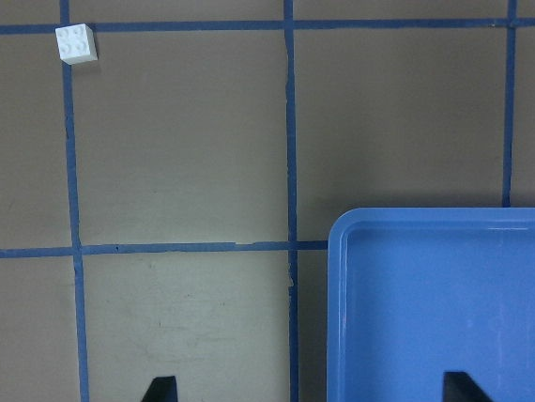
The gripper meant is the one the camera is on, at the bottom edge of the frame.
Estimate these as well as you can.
How does the arm need to move the fingertips, in the gripper frame, to reach the block located at <75, 39>? Reply in plain English.
=> Shift 22 centimetres to the left, 22 centimetres up and 31 centimetres forward.
